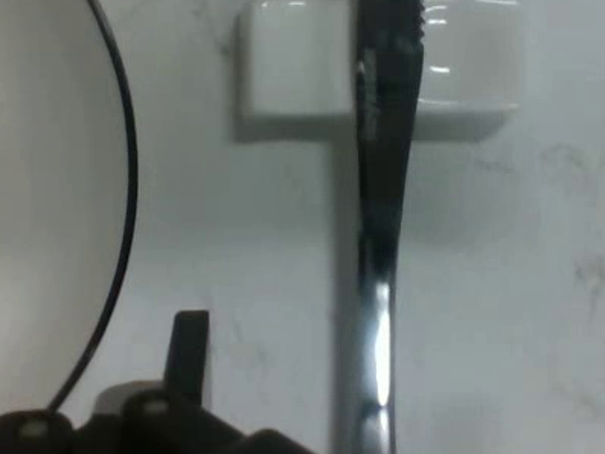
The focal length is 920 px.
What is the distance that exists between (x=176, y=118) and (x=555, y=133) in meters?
0.103

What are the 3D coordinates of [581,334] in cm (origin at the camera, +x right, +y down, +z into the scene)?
(7.5, 2.9, 25.8)

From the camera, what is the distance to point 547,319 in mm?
257

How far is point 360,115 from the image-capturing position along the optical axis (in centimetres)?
23.9

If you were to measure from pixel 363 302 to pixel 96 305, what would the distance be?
7.1 centimetres

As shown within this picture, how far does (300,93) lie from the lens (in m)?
0.235

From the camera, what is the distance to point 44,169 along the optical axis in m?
0.238

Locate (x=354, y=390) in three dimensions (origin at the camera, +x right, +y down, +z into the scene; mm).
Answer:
(14, 44, 252)

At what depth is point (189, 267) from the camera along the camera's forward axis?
0.246 meters

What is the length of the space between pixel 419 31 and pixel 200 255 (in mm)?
82

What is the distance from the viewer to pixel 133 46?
242mm

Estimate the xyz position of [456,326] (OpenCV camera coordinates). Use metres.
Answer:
(0.042, 0.027, 0.255)

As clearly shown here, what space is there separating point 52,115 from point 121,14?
0.107ft

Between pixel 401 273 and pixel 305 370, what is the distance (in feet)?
0.121

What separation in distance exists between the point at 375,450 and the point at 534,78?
109 millimetres

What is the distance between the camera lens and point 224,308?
0.248 metres

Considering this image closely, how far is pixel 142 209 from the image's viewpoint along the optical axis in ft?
0.801

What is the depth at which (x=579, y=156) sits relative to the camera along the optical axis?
0.256 metres
